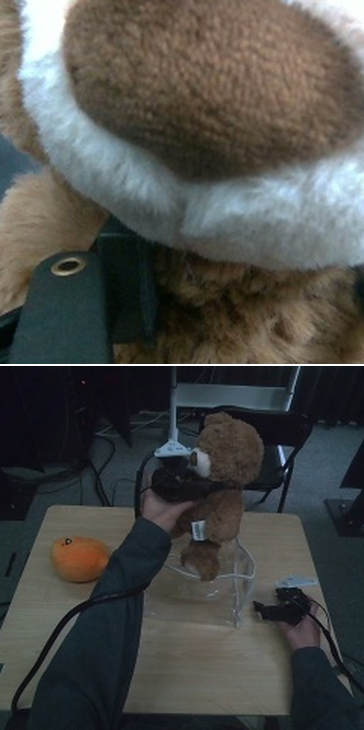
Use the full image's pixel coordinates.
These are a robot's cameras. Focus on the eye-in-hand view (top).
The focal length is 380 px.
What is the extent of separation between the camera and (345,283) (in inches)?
3.29

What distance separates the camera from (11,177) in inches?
36.21

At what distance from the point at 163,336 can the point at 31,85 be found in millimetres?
58

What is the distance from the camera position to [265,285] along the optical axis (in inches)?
3.18

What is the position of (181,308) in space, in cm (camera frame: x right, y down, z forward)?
(0.0, 2.9, 8.7)

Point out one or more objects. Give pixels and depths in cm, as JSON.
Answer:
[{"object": "white muzzle", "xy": [239, 220], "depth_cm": 6.1}, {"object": "bear", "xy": [34, 251], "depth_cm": 9.8}]

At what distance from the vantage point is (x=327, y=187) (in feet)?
0.187

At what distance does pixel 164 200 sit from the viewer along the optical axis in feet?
0.212

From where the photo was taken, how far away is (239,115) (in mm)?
55

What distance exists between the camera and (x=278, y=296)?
0.082m

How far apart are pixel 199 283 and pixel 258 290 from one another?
1.3 centimetres

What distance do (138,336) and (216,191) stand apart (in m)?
0.039

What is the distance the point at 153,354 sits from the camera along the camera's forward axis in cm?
8.6

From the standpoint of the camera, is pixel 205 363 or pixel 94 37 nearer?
pixel 94 37

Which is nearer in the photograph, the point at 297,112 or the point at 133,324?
the point at 297,112

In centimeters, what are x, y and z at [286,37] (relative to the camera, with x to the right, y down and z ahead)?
(1.5, -2.1, 5.5)

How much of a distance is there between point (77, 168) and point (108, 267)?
0.022 metres
